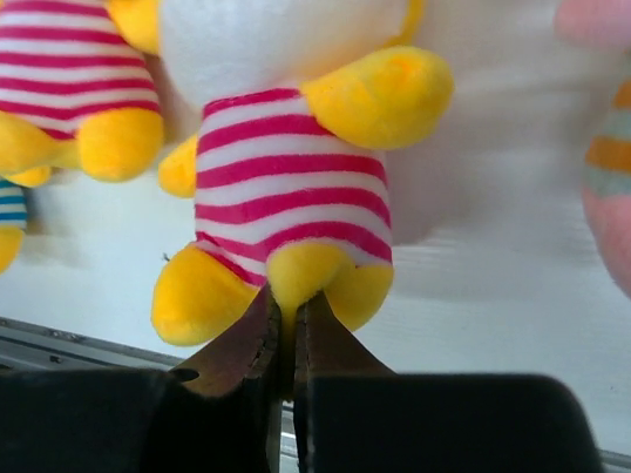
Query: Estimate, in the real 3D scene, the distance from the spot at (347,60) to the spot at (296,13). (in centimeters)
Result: 2.2 cm
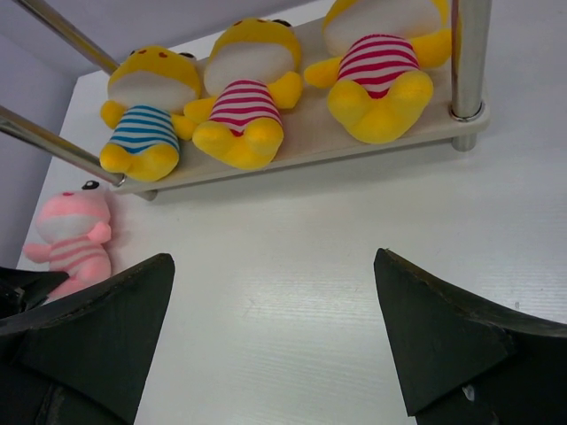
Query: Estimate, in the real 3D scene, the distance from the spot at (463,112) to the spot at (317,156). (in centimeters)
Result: 15.0 cm
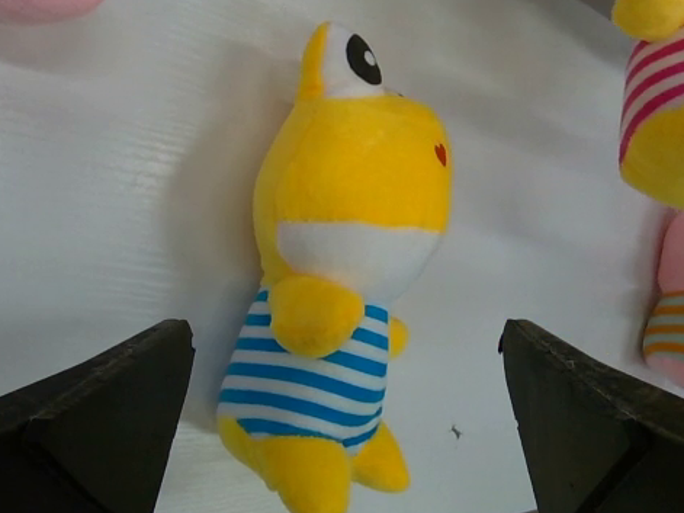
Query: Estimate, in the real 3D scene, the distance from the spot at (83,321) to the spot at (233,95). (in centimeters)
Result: 12.4 cm
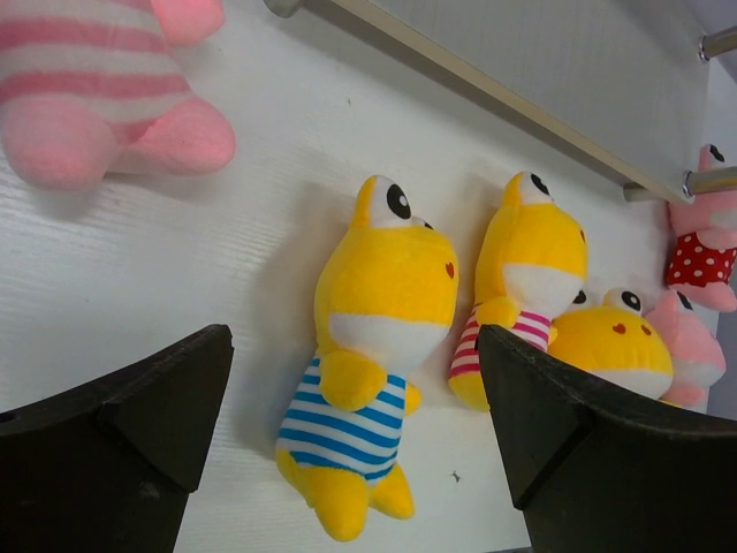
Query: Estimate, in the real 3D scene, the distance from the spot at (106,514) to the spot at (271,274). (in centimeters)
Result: 22.4 cm
